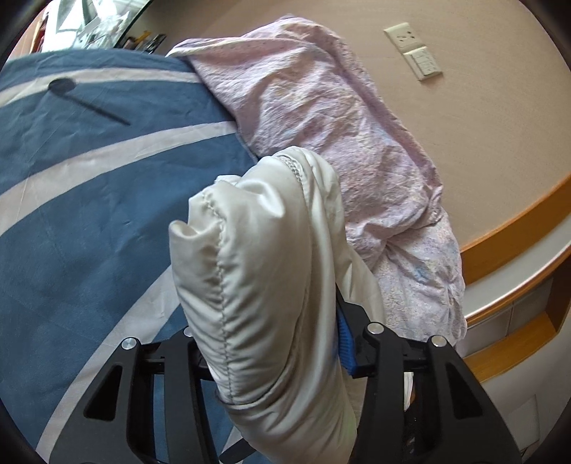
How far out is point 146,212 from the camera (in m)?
0.163

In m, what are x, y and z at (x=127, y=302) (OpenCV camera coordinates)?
(-0.111, 0.049, 0.120)

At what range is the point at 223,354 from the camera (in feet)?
0.201

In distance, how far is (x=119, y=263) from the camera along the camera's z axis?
126mm

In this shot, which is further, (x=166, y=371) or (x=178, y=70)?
(x=178, y=70)

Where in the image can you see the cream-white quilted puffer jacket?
[264, 271]

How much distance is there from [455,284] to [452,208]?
0.717ft

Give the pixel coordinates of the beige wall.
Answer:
(482,125)

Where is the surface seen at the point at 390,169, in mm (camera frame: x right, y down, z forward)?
(218, -130, 401)

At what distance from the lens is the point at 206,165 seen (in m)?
0.259

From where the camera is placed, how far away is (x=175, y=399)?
42 mm

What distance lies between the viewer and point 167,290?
0.502 ft

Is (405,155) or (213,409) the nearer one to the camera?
(213,409)

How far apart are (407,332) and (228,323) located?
0.609m

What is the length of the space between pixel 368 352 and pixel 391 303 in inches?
19.34

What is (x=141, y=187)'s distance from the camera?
166 mm

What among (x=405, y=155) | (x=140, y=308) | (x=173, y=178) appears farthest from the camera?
(x=405, y=155)

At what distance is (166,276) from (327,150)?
32.6 centimetres

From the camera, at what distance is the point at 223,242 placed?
6.0 centimetres
